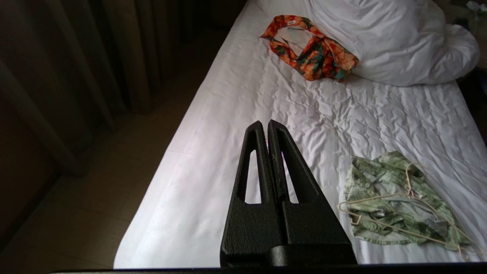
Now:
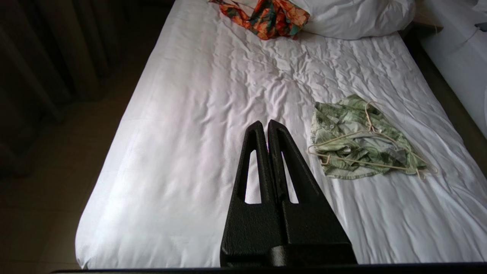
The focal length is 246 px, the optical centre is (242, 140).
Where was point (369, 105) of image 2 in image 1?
[411, 167]
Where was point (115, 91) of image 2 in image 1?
[163, 106]
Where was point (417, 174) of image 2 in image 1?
[458, 251]
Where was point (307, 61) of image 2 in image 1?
[351, 107]
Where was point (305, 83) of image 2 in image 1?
[345, 130]
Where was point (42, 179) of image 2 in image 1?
[91, 181]
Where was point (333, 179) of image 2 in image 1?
[362, 241]
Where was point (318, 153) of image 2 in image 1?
[349, 211]
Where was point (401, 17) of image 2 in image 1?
[461, 67]
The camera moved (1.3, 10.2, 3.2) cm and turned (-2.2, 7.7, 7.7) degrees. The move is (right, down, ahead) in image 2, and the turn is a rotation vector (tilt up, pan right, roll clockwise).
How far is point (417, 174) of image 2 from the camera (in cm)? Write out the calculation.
Match in image 1: (458, 251)
Lens distortion: small
Without the rotation = (458, 251) rotated by (2.2, -7.7, -7.7) degrees = (413, 205)
Disparity in y = 205 - 174 = 31 px
Pixels from centre = 205 - 140 = 65 px
Depth = (focal length * move down - pixels from centre * move ahead) / disparity = (246 * 10.2 - 65 * 3.2) / 31 = (2509.2 - 208) / 31 = 2301.2 / 31 = 74.2 cm
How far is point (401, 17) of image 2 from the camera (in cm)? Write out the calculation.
Match in image 1: (461, 67)
Lens distortion: small
Without the rotation = (461, 67) rotated by (2.2, -7.7, -7.7) degrees = (399, 40)
Disparity in y = 40 - 17 = 23 px
Pixels from centre = 40 - 140 = -100 px
Depth = (focal length * move down - pixels from centre * move ahead) / disparity = (246 * 10.2 - (-100) * 3.2) / 23 = (2509.2 - (-320)) / 23 = 2829.2 / 23 = 123.0 cm
